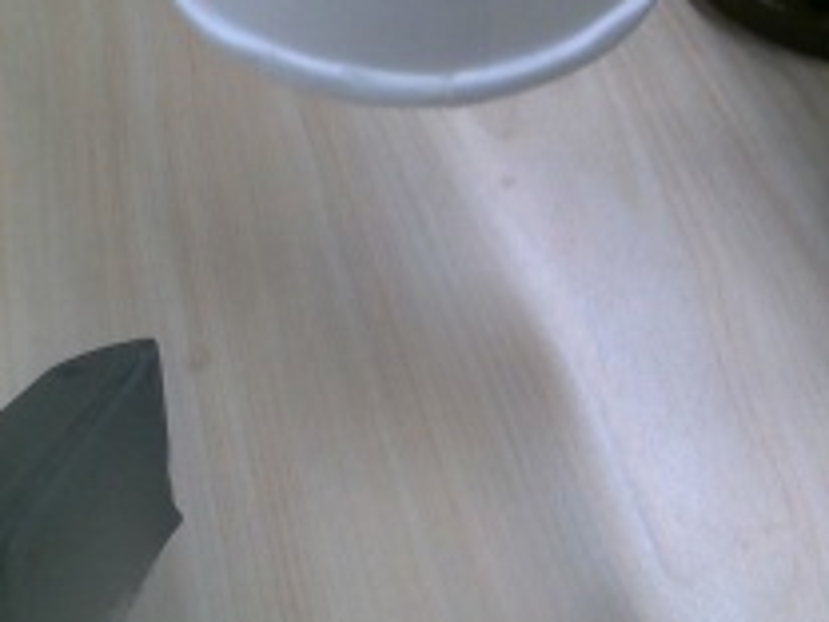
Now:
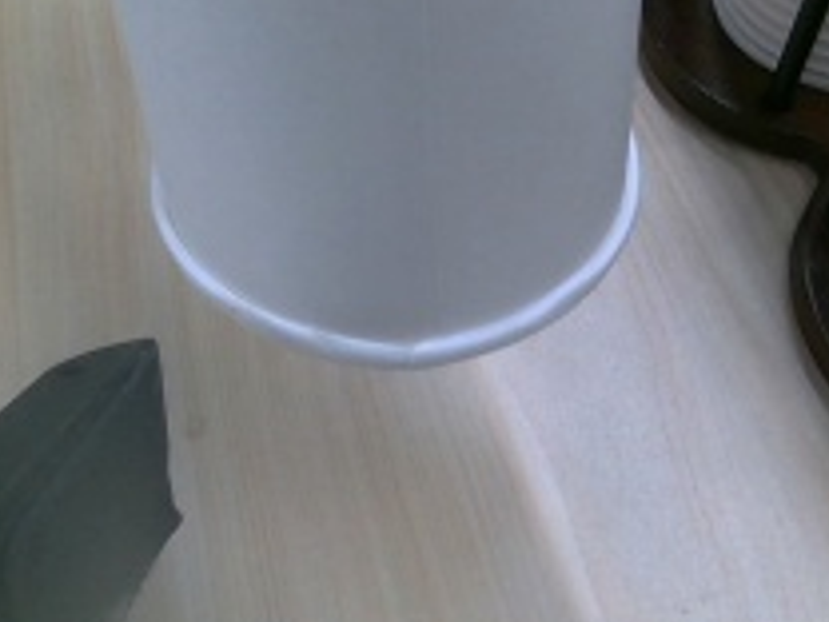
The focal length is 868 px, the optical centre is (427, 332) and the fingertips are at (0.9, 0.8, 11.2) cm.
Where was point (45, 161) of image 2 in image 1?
[30, 84]
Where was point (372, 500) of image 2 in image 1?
[395, 432]
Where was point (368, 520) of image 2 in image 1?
[392, 453]
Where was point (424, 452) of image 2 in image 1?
[451, 379]
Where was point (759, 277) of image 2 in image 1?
[811, 188]
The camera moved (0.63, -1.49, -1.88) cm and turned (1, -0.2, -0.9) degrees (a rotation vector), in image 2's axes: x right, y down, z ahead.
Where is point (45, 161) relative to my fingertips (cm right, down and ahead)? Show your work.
Match in image 1: (30, 84)
Lens distortion: small
Corrected for the turn = (30, 84) rotated by (-1, 0.2, 0.9) degrees = (39, 95)
Parallax in y = 95 - 161 = -66 px
Pixels from centre = 95 - 332 = -237 px
Depth = (focal length × move down - pixels from centre × move ahead) / parallax = (868 × (-1.49) - (-237) × (-1.88)) / (-66) = (-1293.32 - 445.56) / (-66) = -1738.88 / (-66) = 26.3 cm
Right of the camera = (x - centre x) × depth / focal length = (45 - 427) × 26.3 / 868 = -11.6 cm
Down from the camera = (y - centre y) × depth / focal length = (161 - 332) × 26.3 / 868 = -5.2 cm
Offset = (right, down, depth) - fingertips = (-11.6, -5.2, 26.3) - (0.9, 0.8, 11.2) = (-12.5, -6.0, 15.1) cm
Between the fingers? no
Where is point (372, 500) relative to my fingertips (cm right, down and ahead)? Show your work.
Match in image 1: (395, 432)
Lens distortion: small
Corrected for the turn = (395, 432) rotated by (-1, 0.2, 0.9) degrees = (396, 447)
Parallax in y = 447 - 500 = -53 px
Pixels from centre = 447 - 332 = 115 px
Depth = (focal length × move down - pixels from centre × move ahead) / parallax = (868 × (-1.49) - 115 × (-1.88)) / (-53) = (-1293.32 - (-216.2)) / (-53) = -1077.12 / (-53) = 20.3 cm
Right of the camera = (x - centre x) × depth / focal length = (372 - 427) × 20.3 / 868 = -1.3 cm
Down from the camera = (y - centre y) × depth / focal length = (500 - 332) × 20.3 / 868 = 3.9 cm
Offset = (right, down, depth) - fingertips = (-1.3, 3.9, 20.3) - (0.9, 0.8, 11.2) = (-2.2, 3.1, 9.1) cm
Between the fingers? no
